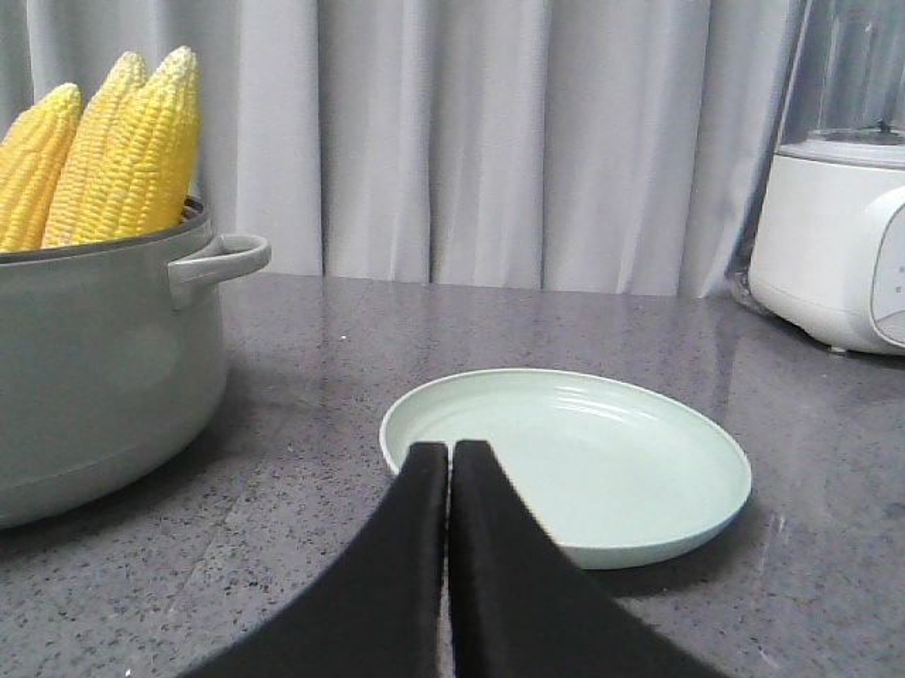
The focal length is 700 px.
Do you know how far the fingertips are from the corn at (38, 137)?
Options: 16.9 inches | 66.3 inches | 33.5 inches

16.9 inches

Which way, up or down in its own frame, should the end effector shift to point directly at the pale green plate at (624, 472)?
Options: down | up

down

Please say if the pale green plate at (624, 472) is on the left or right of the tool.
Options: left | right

right

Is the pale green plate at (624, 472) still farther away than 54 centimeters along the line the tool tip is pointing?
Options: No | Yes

No

